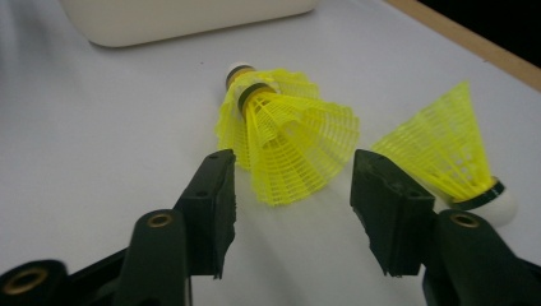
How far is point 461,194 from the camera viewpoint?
15.7cm

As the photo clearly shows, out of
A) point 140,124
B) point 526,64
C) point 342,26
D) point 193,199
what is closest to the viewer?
point 193,199

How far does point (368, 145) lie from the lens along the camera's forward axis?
197mm

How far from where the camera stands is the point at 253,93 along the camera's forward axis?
6.56 inches

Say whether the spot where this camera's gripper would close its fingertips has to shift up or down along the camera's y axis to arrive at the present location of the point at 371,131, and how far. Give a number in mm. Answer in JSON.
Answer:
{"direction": "up", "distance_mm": 25}

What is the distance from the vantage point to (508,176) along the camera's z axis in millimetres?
192

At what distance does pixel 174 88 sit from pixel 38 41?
0.416 ft

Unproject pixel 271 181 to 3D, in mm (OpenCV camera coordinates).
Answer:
(1, 16, 165)

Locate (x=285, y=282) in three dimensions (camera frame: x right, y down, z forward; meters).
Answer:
(0.008, 0.063, 0.136)

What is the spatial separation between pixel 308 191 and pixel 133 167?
0.349 ft

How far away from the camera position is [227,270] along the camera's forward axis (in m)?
0.14

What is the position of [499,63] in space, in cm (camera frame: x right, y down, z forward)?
(26.5, -10.5, 31.7)

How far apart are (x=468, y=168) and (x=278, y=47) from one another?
18.3 centimetres

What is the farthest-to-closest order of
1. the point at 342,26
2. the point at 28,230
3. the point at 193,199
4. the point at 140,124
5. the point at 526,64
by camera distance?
1. the point at 526,64
2. the point at 342,26
3. the point at 140,124
4. the point at 28,230
5. the point at 193,199

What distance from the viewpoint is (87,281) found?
6.0cm

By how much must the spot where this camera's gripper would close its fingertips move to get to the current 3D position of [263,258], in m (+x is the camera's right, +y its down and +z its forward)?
(-0.012, 0.045, 0.030)

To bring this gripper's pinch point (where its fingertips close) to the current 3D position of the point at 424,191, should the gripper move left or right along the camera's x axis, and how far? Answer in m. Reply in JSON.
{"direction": "right", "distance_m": 0.032}

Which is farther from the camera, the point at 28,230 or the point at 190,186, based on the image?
the point at 28,230

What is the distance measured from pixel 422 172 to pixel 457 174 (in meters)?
0.02

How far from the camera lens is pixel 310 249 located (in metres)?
0.15

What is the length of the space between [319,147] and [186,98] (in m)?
0.11

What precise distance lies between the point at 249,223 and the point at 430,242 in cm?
9.8

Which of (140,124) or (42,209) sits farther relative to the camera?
(140,124)

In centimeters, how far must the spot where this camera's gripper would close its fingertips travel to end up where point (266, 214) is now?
5.3

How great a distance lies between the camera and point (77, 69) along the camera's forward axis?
213mm

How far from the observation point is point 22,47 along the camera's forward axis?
22.1cm

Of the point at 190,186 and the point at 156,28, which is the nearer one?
the point at 190,186
